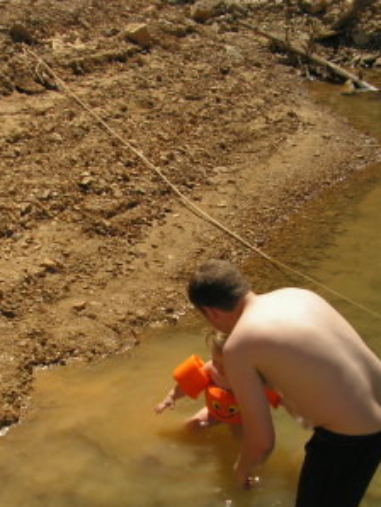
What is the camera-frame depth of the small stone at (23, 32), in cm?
835.9
